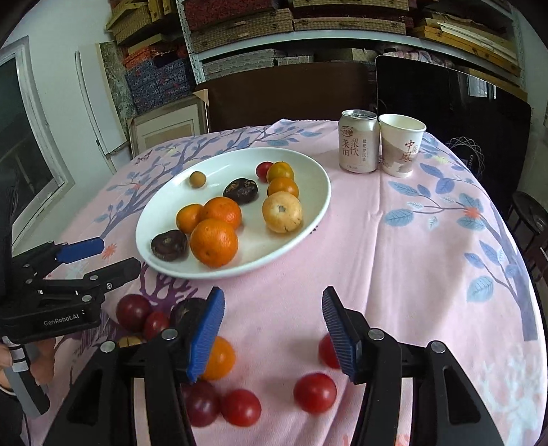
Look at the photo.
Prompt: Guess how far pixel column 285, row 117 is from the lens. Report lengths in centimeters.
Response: 103.1

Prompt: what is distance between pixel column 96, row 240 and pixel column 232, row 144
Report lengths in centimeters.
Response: 36.5

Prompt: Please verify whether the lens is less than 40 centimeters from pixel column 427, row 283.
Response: yep

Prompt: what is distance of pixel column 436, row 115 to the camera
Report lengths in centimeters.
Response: 70.9

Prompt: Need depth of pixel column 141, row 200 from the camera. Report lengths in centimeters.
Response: 37.5

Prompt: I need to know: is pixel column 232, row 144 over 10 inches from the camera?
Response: yep

